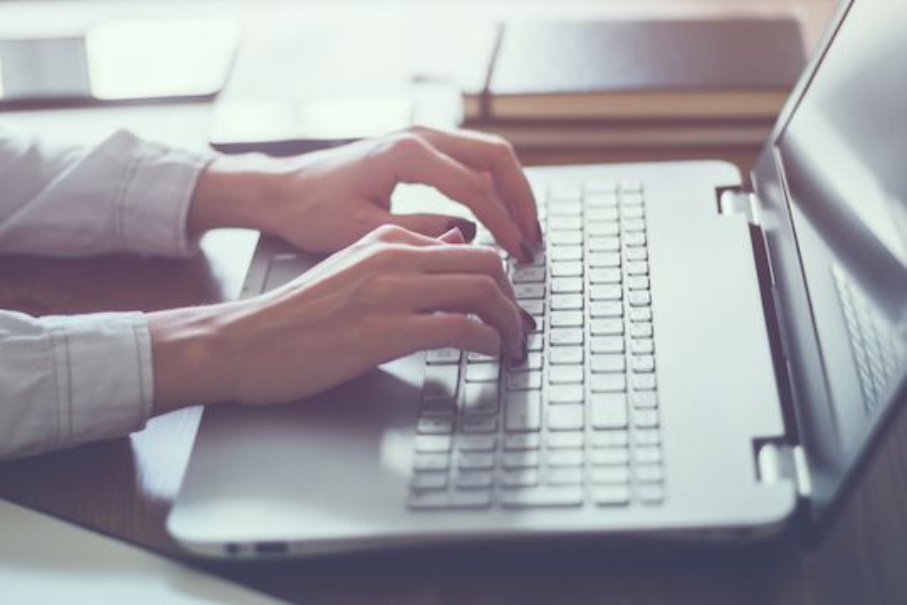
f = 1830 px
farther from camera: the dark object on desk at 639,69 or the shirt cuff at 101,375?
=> The dark object on desk.
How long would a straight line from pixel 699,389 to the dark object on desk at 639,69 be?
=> 340 mm.
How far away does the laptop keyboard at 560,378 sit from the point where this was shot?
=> 967 mm.
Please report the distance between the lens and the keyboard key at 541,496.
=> 886 mm.
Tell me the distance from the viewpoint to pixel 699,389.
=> 948 mm.
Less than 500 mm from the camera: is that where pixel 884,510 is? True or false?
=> False.
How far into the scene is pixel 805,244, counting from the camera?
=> 1018 mm.
